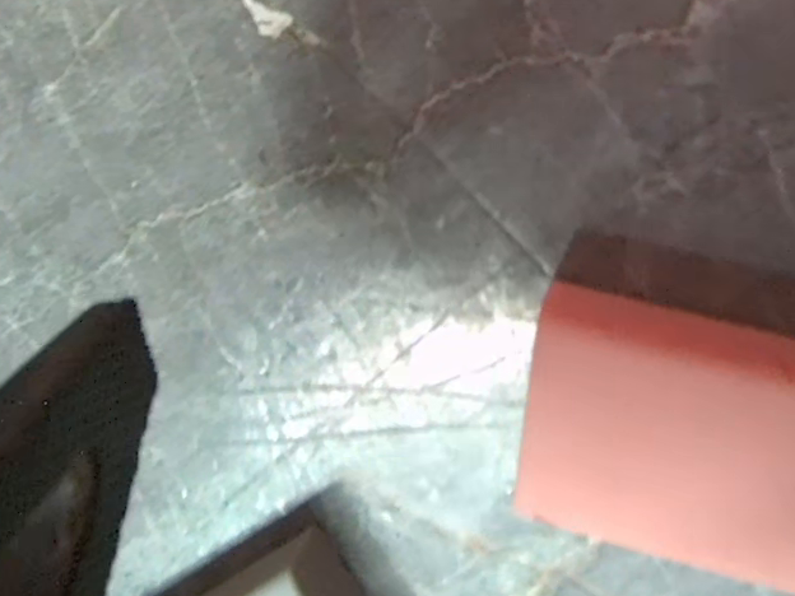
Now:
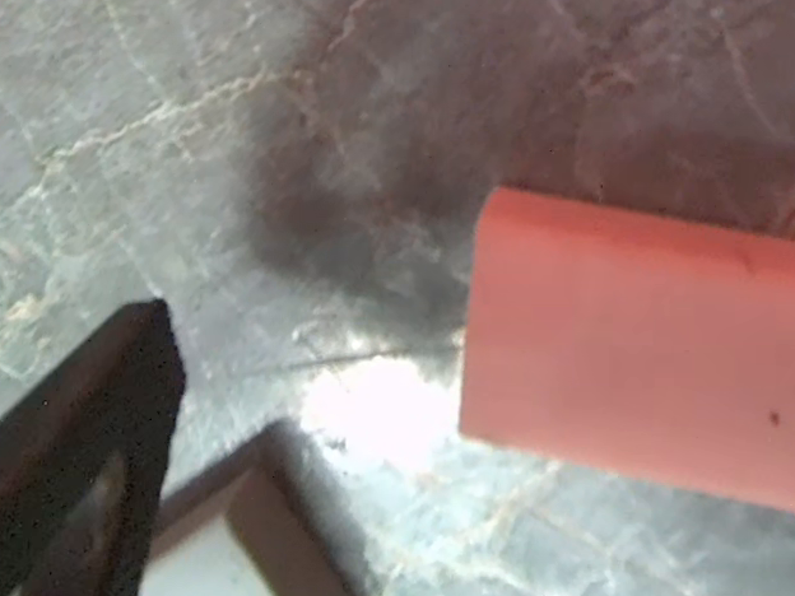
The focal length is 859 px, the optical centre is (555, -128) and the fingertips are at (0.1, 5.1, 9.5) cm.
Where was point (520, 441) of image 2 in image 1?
[565, 516]
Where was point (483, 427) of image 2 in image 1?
[531, 500]
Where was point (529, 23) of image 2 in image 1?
[587, 131]
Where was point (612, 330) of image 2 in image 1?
[657, 420]
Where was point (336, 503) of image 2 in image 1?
[388, 563]
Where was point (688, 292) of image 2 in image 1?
[728, 389]
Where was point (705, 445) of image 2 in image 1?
[739, 534]
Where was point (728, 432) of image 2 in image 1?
[761, 523]
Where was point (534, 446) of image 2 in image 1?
[578, 521]
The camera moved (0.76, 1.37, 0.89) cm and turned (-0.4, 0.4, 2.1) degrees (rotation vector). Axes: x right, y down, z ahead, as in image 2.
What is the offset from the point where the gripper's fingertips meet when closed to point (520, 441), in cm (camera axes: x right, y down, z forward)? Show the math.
Match in image 1: (565, 516)
Lens distortion: small, but non-square pixels can throw off triangulation
Depth ≈ 9.7 cm
Right of the camera ≈ -0.4 cm
Down from the camera ≈ 6.0 cm
From the fingertips = (right, down, depth) - fingertips = (-0.4, 6.0, 9.7) - (0.1, 5.1, 9.5) = (-0.5, 0.9, 0.2) cm
Between the fingers? yes
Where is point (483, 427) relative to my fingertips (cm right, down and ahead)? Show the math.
Match in image 1: (531, 500)
Lens distortion: small, but non-square pixels can throw off triangulation
Depth ≈ 9.8 cm
Right of the camera ≈ -0.8 cm
Down from the camera ≈ 5.9 cm
From the fingertips = (right, down, depth) - fingertips = (-0.8, 5.9, 9.8) - (0.1, 5.1, 9.5) = (-0.9, 0.8, 0.3) cm
Between the fingers? yes
